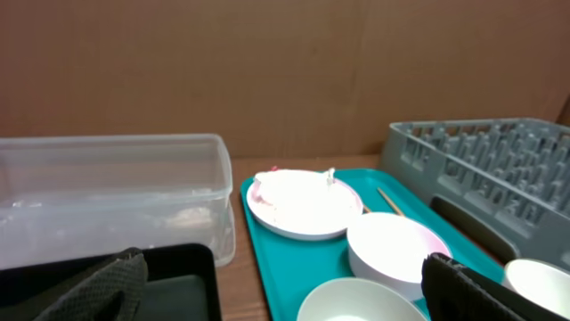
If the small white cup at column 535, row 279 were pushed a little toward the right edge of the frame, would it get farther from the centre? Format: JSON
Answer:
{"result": "yes"}
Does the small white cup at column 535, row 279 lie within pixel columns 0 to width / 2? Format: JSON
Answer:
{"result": "no"}
